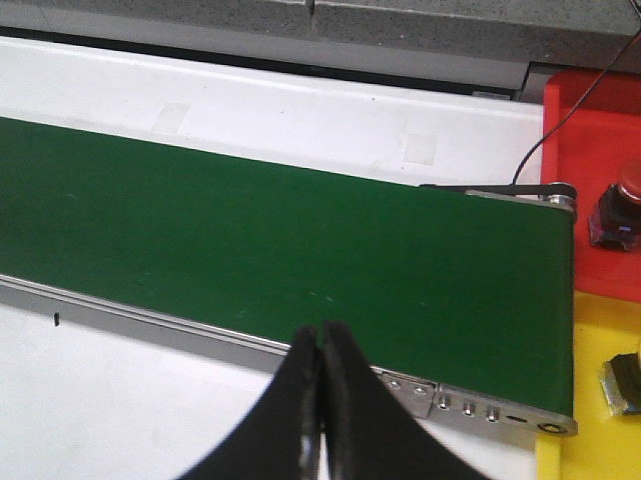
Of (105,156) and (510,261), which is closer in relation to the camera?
(510,261)

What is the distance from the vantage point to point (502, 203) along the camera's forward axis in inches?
14.31

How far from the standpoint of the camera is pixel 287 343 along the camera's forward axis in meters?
0.316

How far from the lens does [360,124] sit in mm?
521

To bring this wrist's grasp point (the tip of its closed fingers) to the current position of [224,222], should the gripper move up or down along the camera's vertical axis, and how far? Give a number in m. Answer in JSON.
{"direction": "up", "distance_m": 0.036}

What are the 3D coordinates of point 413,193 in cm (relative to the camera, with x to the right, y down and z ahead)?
(7.3, -2.7, 37.5)

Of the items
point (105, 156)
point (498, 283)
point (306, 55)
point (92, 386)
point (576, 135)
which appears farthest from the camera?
point (306, 55)

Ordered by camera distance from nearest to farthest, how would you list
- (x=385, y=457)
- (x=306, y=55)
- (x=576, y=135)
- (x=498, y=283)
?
(x=385, y=457), (x=498, y=283), (x=576, y=135), (x=306, y=55)

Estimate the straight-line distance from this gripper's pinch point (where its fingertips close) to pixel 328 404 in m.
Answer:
0.025

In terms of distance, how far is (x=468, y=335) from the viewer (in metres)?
0.310

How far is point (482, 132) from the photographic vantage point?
501mm

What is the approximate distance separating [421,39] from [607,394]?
0.346 meters

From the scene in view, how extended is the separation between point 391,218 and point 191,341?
0.183 m

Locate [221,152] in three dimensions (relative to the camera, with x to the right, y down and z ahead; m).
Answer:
(-0.100, -0.079, 0.516)

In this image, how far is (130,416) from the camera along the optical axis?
0.368 metres

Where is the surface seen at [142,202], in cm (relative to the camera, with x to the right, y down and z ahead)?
(-13.9, -2.1, 39.3)

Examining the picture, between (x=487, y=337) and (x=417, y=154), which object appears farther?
(x=417, y=154)

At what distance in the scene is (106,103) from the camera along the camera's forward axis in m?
0.573

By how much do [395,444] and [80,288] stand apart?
33.6cm

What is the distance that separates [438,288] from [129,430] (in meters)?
0.245

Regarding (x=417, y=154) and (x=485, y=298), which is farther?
(x=417, y=154)

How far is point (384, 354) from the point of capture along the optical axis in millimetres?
307

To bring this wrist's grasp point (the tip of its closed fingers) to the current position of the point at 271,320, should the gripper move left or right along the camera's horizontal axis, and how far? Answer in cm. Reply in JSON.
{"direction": "left", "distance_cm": 3.3}

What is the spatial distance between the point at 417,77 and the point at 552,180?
195 mm

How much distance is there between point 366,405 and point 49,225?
1.250 ft

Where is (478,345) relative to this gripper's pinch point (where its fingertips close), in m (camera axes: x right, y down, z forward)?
(0.096, 0.041, 0.190)

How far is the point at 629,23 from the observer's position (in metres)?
0.432
